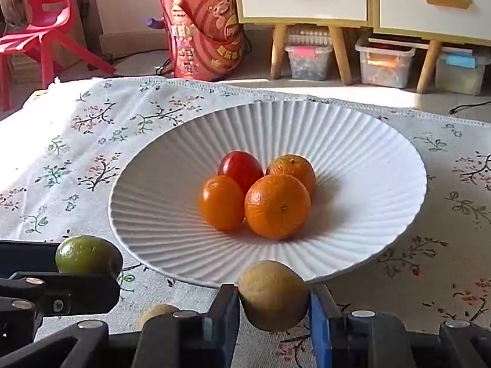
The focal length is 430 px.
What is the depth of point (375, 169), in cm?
29.7
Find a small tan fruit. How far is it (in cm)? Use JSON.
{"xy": [274, 294], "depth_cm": 12.8}
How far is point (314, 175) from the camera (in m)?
0.304
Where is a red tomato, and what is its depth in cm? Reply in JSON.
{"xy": [239, 166], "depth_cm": 29.6}
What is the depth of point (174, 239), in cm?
25.8
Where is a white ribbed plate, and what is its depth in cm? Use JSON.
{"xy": [371, 174], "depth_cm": 29.5}
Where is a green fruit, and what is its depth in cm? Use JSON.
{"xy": [80, 255], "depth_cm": 18.1}
